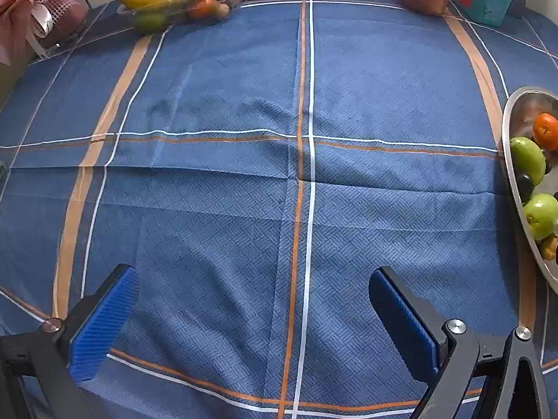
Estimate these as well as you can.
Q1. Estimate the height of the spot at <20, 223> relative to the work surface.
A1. It's 0.0 cm up.

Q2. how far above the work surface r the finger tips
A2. The tips are 6.7 cm up.

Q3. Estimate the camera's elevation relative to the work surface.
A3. It's 19.8 cm up.

